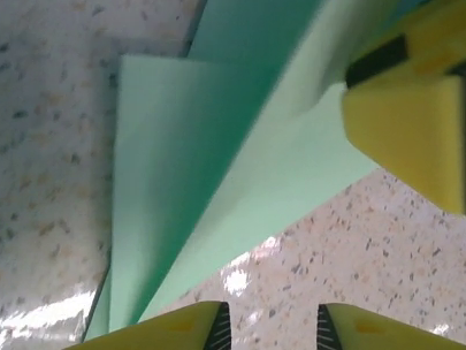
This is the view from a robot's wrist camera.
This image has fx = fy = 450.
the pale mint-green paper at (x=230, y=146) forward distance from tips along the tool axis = 6 centimetres
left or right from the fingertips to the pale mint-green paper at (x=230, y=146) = Left
